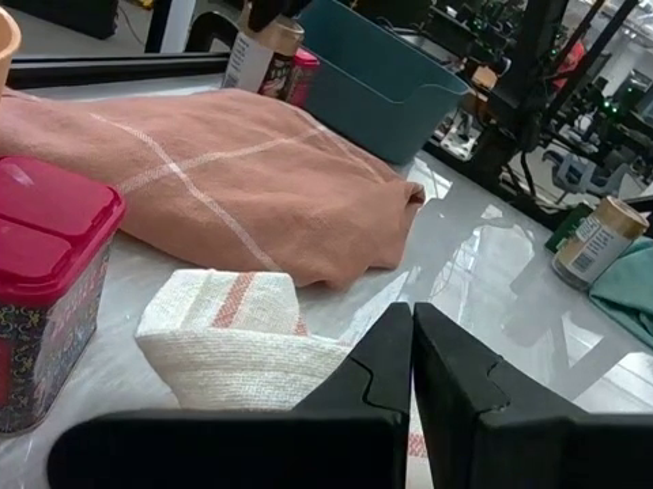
Would it be wrong to say the red-topped boxy spice container at (x=27, y=218) is in the right half of the picture? -> yes
To push the red-topped boxy spice container at (x=27, y=218) off the nearer of the photo's left and right edges, which side of it do I poke, right or left? -> right
